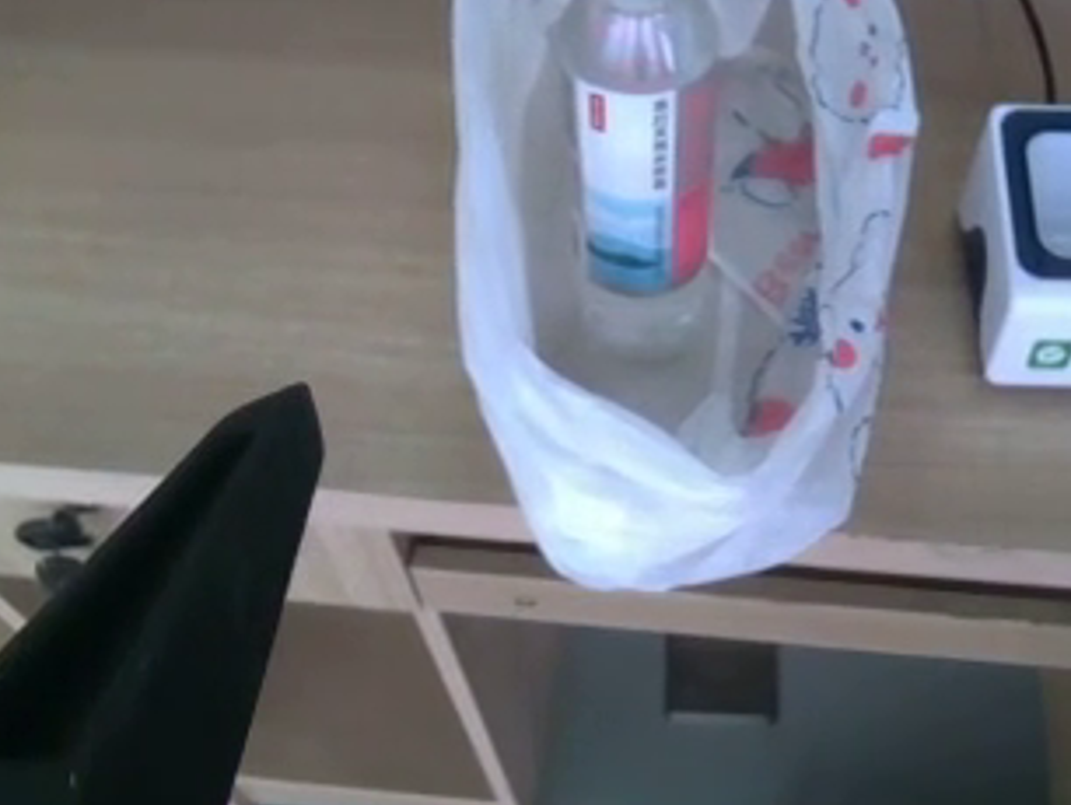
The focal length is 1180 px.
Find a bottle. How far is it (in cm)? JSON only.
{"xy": [638, 36], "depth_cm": 37.4}
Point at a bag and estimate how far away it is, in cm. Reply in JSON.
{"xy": [677, 498], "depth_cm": 39.7}
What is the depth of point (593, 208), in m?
0.44
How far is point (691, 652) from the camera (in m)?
1.18
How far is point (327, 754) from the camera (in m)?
1.01
